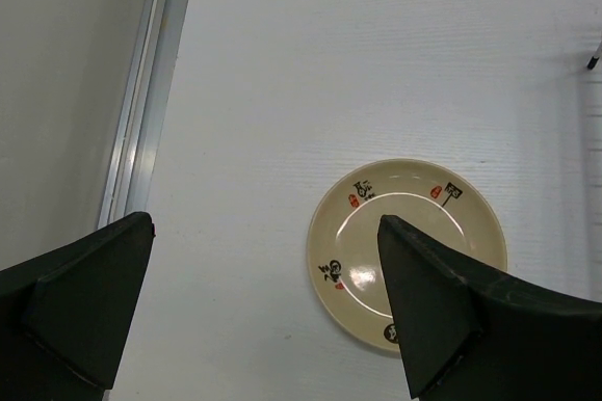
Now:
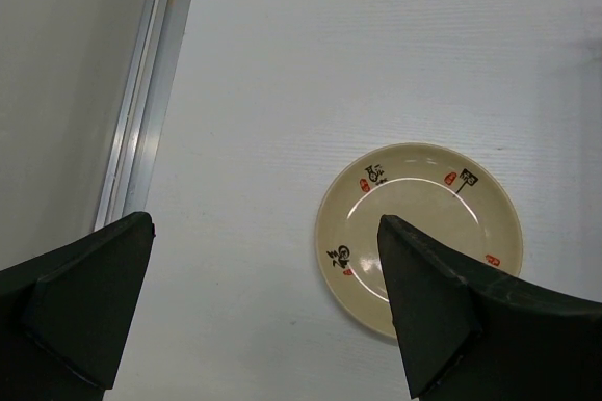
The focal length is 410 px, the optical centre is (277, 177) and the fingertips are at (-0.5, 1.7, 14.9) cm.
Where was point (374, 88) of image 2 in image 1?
[361, 106]
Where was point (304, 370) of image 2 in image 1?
[300, 383]
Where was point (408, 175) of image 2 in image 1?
[395, 190]
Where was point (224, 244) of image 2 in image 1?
[219, 261]
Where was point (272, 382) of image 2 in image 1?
[270, 395]
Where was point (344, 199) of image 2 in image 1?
[334, 215]
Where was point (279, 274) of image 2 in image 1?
[273, 289]
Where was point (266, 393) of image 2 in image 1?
out of view
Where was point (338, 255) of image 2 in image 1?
[330, 269]
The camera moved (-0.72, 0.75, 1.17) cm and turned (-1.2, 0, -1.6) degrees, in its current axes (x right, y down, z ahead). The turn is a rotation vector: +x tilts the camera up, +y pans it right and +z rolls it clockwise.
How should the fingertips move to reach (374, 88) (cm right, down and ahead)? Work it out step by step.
In image 1: (361, 106)
Lens distortion: small, but the point shifts too little to triangulate reliably
Estimated depth: about 36.4 cm
Right of the camera = (x - centre x) * depth / focal length = (374 - 277) * 36.4 / 410 = 8.6 cm
Down from the camera = (y - centre y) * depth / focal length = (88 - 177) * 36.4 / 410 = -7.9 cm
Offset = (right, down, depth) - fingertips = (8.6, -7.9, 36.4) - (-0.5, 1.7, 14.9) = (9.1, -9.6, 21.5) cm
Between the fingers? no
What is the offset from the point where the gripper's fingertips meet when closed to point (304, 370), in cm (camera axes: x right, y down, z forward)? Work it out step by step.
In image 1: (300, 383)
Lens distortion: small, but the point shifts too little to triangulate reliably
Estimated depth: about 32.0 cm
Right of the camera = (x - centre x) * depth / focal length = (304 - 277) * 32.0 / 410 = 2.1 cm
Down from the camera = (y - centre y) * depth / focal length = (370 - 177) * 32.0 / 410 = 15.1 cm
Offset = (right, down, depth) - fingertips = (2.1, 15.1, 32.0) - (-0.5, 1.7, 14.9) = (2.6, 13.4, 17.1) cm
Between the fingers? no
